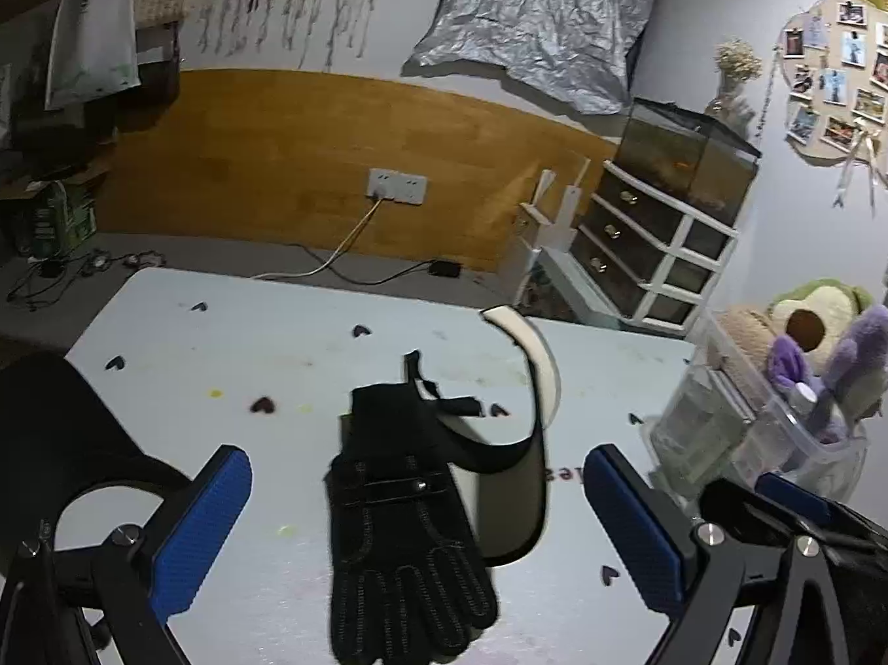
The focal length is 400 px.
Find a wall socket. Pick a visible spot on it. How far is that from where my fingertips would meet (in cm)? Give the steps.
Where the fingertips would meet: pixel (413, 439), depth: about 13.1 cm
Wall socket: pixel (408, 188), depth: about 112.8 cm
Ahead = object depth - fingertip depth = 112.8 - 13.1 = 99.7 cm
Right of the fingertips: about -1.6 cm
Down from the fingertips: about -46.6 cm
Total distance = sqrt(ahead^2 + right^2 + down^2) = sqrt(99.7^2 + (-1.6)^2 + (-46.6)^2) = 110.1 cm
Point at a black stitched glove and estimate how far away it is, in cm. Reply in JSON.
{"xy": [411, 596], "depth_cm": 27.0}
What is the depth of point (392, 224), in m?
1.19
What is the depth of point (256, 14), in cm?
78.2
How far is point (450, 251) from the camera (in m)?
1.25
